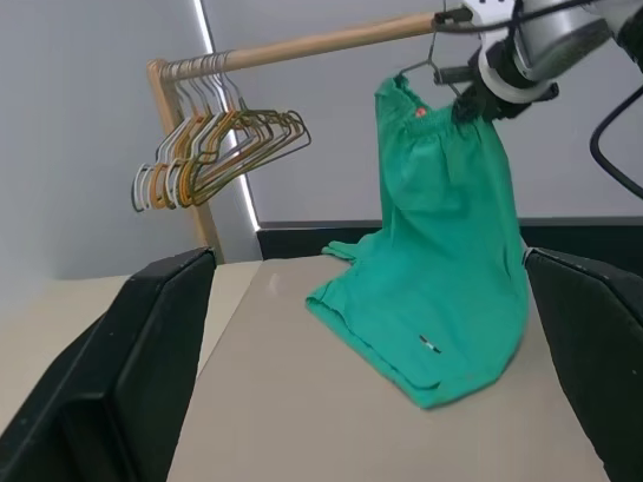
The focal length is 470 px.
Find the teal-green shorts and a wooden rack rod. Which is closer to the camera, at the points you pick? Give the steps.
Teal-green shorts: pixel (451, 250), depth ≈ 54.9 cm
Wooden rack rod: pixel (301, 45), depth ≈ 66.7 cm
Depths: 54.9 < 66.7
Answer: teal-green shorts
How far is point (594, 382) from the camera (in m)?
0.08
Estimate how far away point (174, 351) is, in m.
0.08
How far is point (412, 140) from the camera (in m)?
0.53
